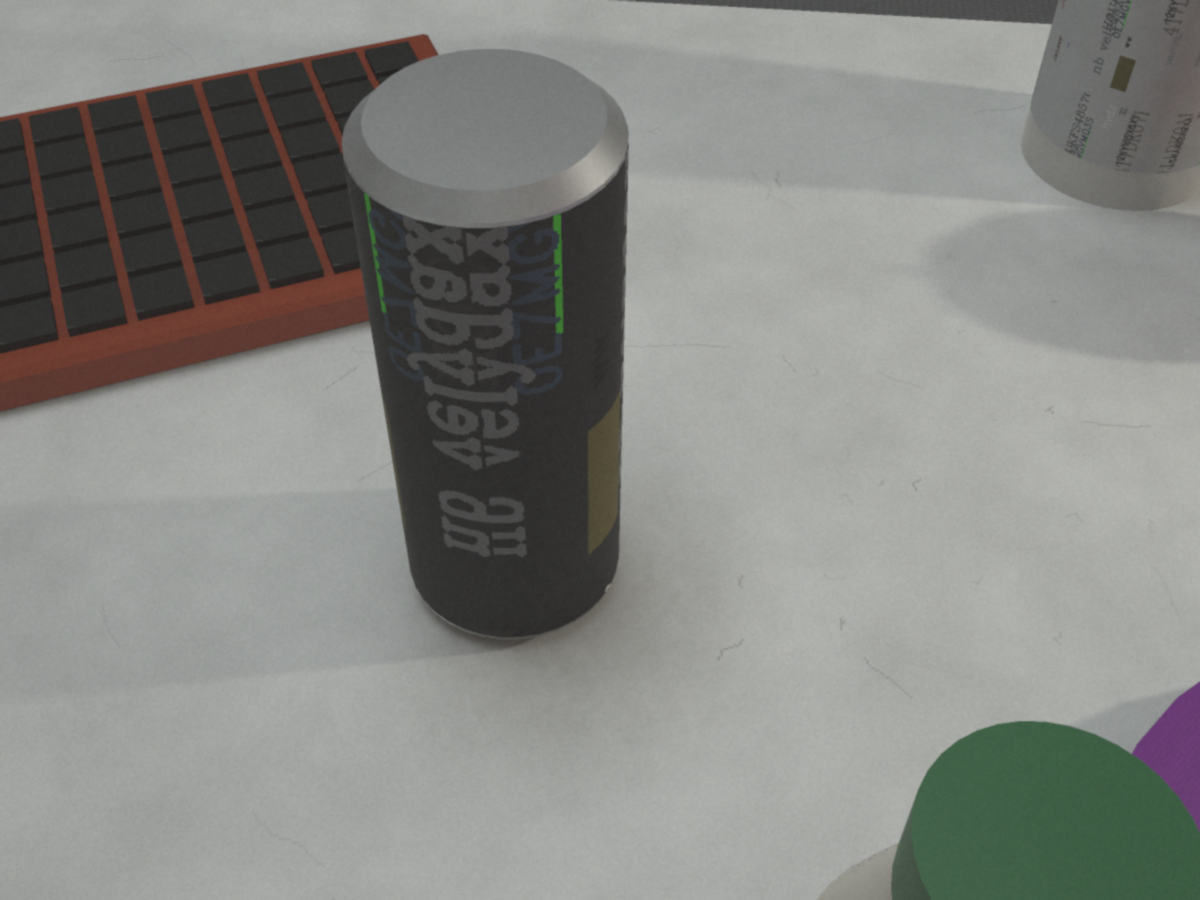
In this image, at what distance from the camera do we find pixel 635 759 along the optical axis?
0.31m

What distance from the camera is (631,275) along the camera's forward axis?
0.42 metres

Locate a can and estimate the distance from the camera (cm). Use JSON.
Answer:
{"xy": [498, 328], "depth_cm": 25.4}

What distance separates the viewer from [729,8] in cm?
53.2

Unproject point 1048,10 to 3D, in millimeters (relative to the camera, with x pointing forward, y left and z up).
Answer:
(1714, -562, 551)

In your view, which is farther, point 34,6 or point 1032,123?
point 34,6

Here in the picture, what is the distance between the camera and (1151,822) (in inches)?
5.57

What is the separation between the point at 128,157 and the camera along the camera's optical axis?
1.435 ft

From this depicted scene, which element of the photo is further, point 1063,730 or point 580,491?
point 580,491

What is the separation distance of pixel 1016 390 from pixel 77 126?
0.31 meters

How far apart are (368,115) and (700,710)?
156 mm

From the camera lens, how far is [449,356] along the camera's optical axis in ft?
0.85

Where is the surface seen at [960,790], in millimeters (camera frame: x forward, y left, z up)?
(144, -38, -36)

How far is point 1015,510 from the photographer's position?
36.2 cm

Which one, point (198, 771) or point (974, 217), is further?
point (974, 217)

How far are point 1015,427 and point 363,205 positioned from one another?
0.697 ft

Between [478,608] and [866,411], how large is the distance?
13.2cm

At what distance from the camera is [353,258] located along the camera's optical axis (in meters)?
0.40
